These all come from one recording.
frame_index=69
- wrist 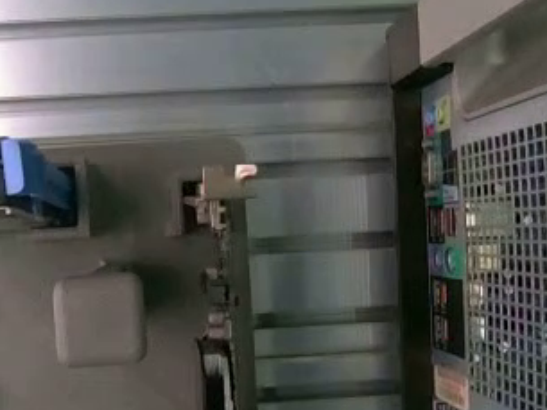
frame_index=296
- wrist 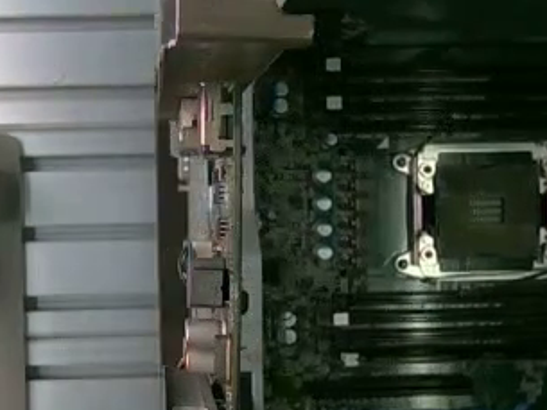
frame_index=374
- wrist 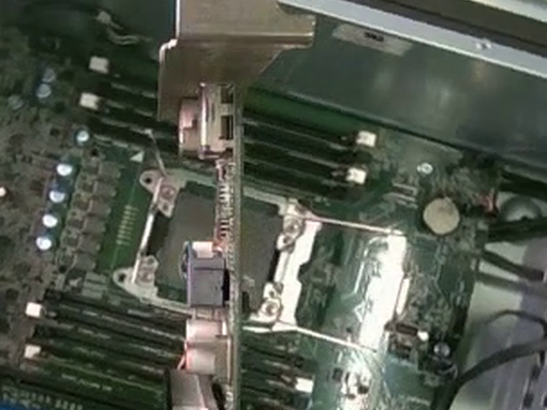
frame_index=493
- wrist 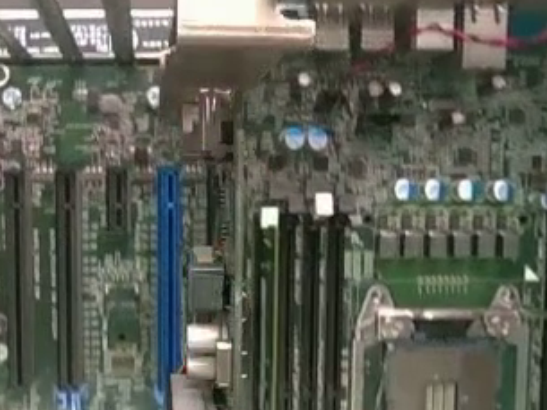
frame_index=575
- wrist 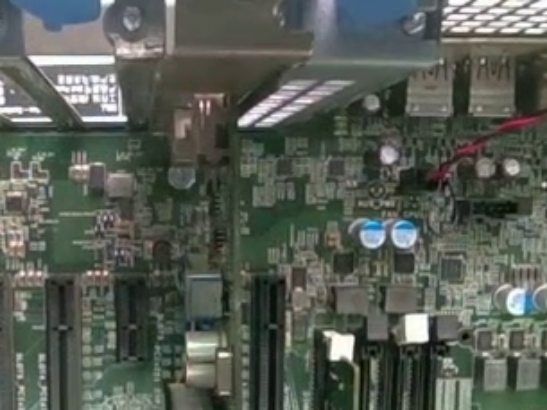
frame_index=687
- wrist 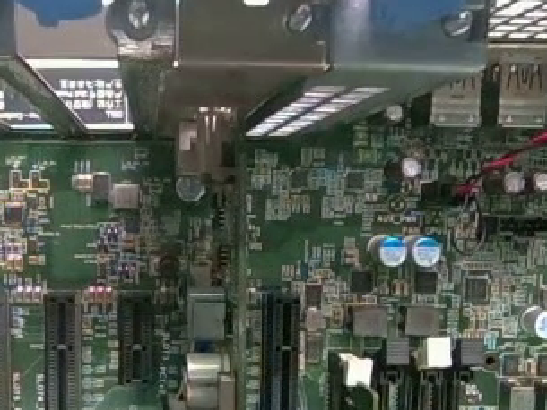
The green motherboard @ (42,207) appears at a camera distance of 19 centimetres.
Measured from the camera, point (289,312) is 20 centimetres away.
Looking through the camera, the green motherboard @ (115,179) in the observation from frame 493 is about 28 centimetres away.
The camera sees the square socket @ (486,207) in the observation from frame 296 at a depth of 41 centimetres.
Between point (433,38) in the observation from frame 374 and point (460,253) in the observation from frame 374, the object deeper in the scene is point (460,253) in the observation from frame 374.
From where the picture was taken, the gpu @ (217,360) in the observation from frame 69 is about 29 centimetres away.
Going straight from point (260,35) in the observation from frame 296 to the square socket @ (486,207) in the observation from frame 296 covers 31 centimetres.
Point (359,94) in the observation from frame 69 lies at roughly 39 centimetres from the camera.
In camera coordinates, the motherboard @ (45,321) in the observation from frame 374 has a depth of 37 centimetres.
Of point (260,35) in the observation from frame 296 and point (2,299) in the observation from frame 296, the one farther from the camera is point (2,299) in the observation from frame 296.
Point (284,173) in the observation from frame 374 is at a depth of 39 centimetres.
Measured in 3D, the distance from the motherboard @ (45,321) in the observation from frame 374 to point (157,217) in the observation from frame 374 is 8 centimetres.
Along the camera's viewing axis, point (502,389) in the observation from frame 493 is 31 centimetres out.
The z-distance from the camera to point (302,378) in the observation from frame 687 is 20 centimetres.
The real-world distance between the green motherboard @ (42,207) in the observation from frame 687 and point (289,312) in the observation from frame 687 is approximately 8 centimetres.
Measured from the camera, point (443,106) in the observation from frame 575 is 21 centimetres away.
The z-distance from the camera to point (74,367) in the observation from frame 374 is 37 centimetres.
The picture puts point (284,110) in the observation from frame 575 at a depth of 17 centimetres.
